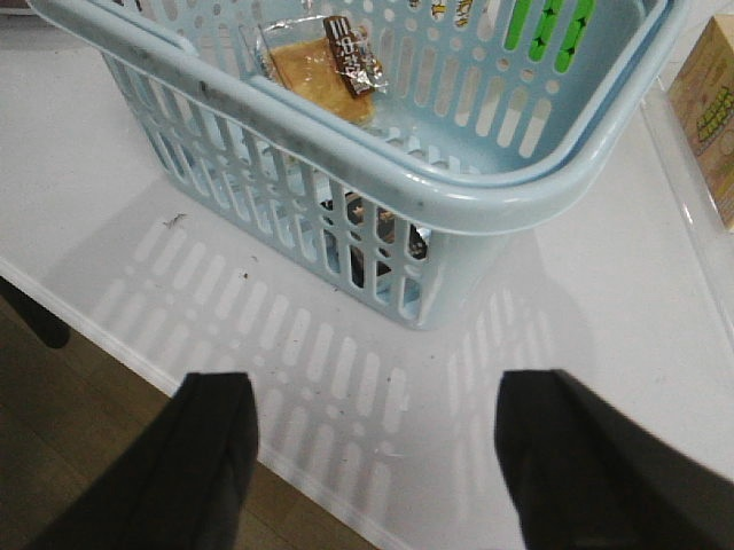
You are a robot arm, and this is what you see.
Which is closer: the spot at pixel [379, 433], the spot at pixel [723, 511]?
The spot at pixel [723, 511]
Which is closer: the spot at pixel [84, 521], the spot at pixel [122, 117]?
The spot at pixel [84, 521]
Which is closer: the spot at pixel [559, 380], the spot at pixel [423, 41]?
The spot at pixel [559, 380]
From the camera, how far is the spot at pixel [224, 453]?
8.6 cm
